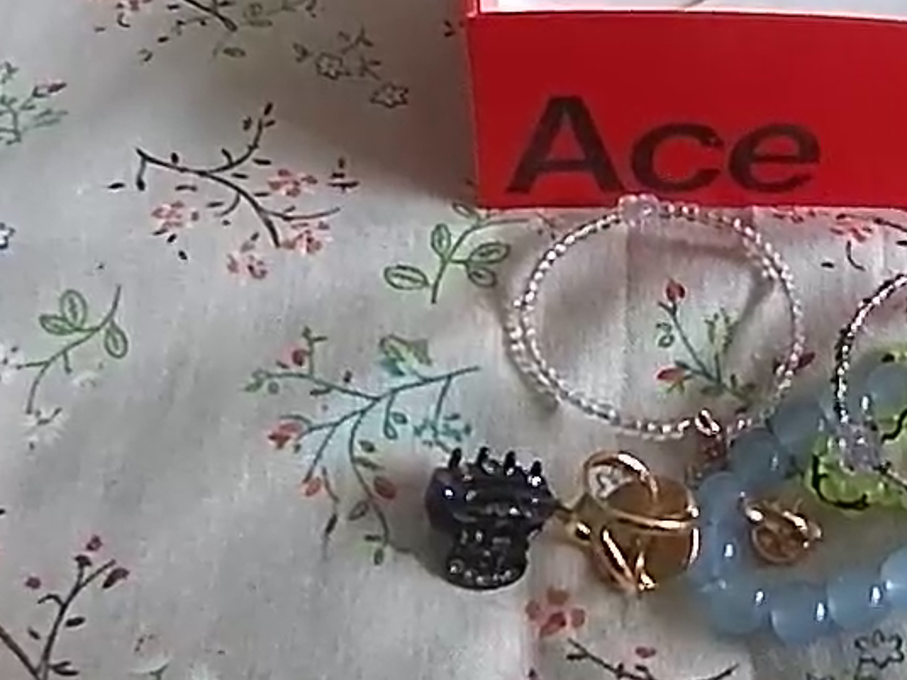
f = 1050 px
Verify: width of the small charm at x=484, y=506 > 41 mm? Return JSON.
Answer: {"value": false}
